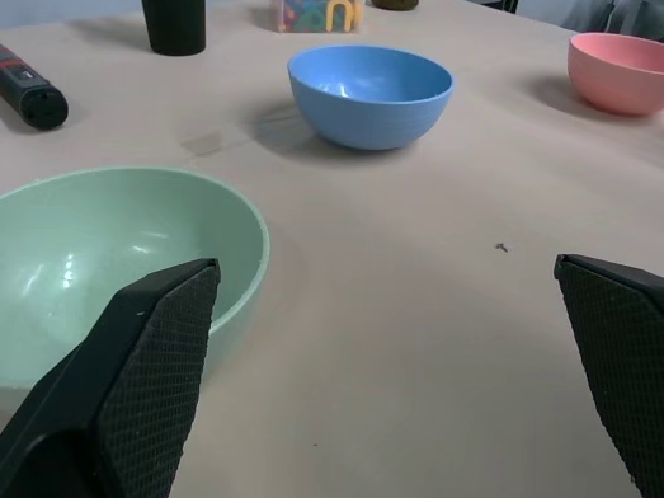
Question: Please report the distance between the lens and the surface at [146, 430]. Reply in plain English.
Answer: The camera is 0.068m from the surface at [146, 430].

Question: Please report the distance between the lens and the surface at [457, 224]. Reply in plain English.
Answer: The camera is 0.325m from the surface at [457, 224].

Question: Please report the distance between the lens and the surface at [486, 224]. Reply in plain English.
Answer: The camera is 0.327m from the surface at [486, 224].

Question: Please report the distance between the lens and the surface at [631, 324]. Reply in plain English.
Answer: The camera is 0.077m from the surface at [631, 324].

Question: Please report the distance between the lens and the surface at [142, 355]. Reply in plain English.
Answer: The camera is 0.067m from the surface at [142, 355].

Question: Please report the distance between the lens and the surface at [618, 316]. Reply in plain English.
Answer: The camera is 0.080m from the surface at [618, 316].

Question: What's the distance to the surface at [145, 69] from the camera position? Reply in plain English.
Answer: The depth is 0.507m.

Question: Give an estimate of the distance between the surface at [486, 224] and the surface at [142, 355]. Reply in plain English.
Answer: Just about 0.291m.

